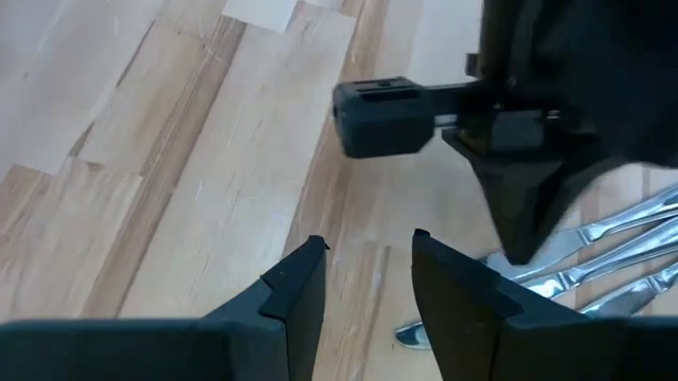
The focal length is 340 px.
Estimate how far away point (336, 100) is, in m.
0.137
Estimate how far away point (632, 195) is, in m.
0.242
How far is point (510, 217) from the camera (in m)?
0.167
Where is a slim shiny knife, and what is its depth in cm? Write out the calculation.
Pixel: (622, 303)
Endpoints: (627, 284), (640, 309)
Span in the image = sqrt((640 - 627)^2 + (309 - 284)^2) = 28 px
Real span ≈ 1.7 cm
Distance from the camera = focal length * real span / span in the image = 340 * 1.7 / 28 = 20.6 cm
